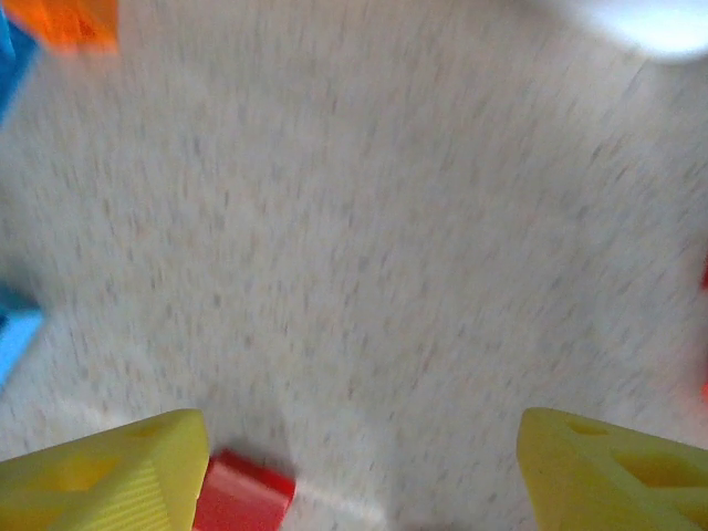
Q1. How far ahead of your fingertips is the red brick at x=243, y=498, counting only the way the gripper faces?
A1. 5.4 cm

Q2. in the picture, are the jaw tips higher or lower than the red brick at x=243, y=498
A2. higher

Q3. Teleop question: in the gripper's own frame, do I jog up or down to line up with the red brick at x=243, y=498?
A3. down

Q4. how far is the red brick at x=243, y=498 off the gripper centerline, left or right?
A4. left: 5.0 cm

